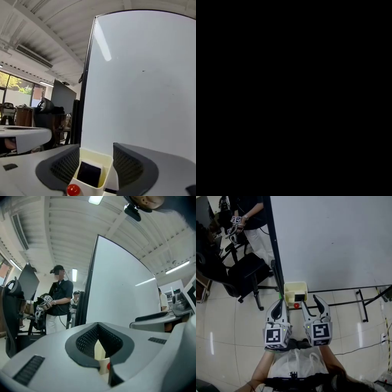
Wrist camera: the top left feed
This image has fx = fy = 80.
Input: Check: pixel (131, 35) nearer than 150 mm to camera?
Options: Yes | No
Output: No
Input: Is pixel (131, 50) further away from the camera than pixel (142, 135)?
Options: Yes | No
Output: Yes
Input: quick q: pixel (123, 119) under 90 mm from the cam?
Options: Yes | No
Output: No
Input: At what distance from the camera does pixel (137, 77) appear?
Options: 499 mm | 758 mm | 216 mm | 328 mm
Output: 216 mm
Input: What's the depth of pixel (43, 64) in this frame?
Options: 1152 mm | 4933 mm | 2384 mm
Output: 2384 mm
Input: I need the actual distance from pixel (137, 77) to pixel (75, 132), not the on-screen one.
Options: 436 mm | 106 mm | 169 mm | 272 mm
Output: 272 mm
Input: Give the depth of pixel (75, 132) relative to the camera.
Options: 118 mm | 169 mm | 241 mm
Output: 241 mm
